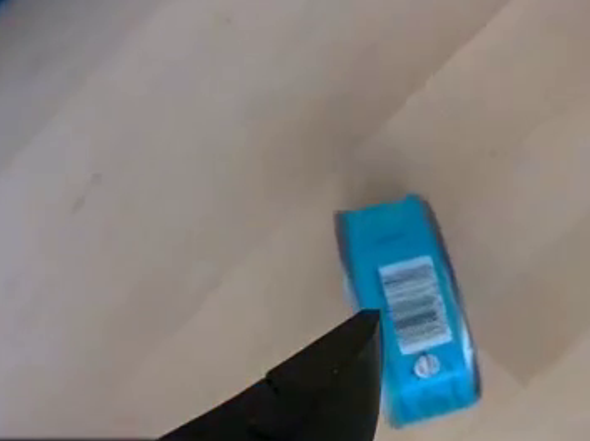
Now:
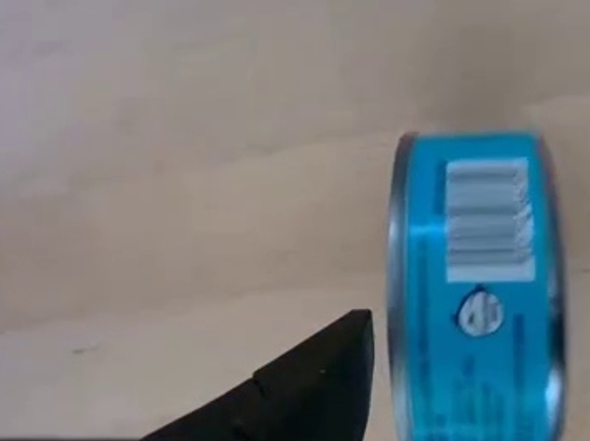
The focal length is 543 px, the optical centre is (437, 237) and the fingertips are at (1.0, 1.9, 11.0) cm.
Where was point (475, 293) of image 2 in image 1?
[421, 356]
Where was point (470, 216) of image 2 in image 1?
[405, 308]
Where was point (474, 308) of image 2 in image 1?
[422, 364]
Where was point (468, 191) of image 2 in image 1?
[399, 292]
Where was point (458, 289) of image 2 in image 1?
[410, 357]
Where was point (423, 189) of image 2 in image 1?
[368, 287]
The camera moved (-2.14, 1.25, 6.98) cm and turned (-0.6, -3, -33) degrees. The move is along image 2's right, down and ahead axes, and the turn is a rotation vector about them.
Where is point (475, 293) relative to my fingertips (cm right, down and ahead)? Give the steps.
Same point in image 1: (421, 356)
Lens distortion: small
Without the rotation = (421, 356) rotated by (0.6, 3, 33) degrees = (388, 330)
Shift in x = 388 − 475 = -87 px
Pixels from centre = 388 − 437 = -49 px
Depth = (focal length × move right − pixels from centre × move ahead) / shift = (543 × (-2.14) − (-49) × 6.98) / (-87) = (-1162.02 − (-342.02)) / (-87) = -820 / (-87) = 9.4 cm
Right of the camera = (x − centre x) × depth / focal length = (475 − 437) × 9.4 / 543 = 0.7 cm
Down from the camera = (y − centre y) × depth / focal length = (293 − 237) × 9.4 / 543 = 1.0 cm
Offset = (right, down, depth) − fingertips = (0.7, 1.0, 9.4) − (1.0, 1.9, 11.0) = (-0.3, -0.9, -1.6) cm
Between the fingers? maybe
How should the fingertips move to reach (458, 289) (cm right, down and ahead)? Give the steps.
Same point in image 1: (410, 357)
Lens distortion: small
Without the rotation = (410, 357) rotated by (0.6, 3, 33) degrees = (378, 325)
Shift in x = 378 − 458 = -80 px
Pixels from centre = 378 − 437 = -59 px
Depth = (focal length × move right − pixels from centre × move ahead) / shift = (543 × (-2.14) − (-59) × 6.98) / (-80) = (-1162.02 − (-411.82)) / (-80) = -750.2 / (-80) = 9.4 cm
Right of the camera = (x − centre x) × depth / focal length = (458 − 437) × 9.4 / 543 = 0.4 cm
Down from the camera = (y − centre y) × depth / focal length = (289 − 237) × 9.4 / 543 = 0.9 cm
Offset = (right, down, depth) − fingertips = (0.4, 0.9, 9.4) − (1.0, 1.9, 11.0) = (-0.6, -1.0, -1.6) cm
Between the fingers? maybe
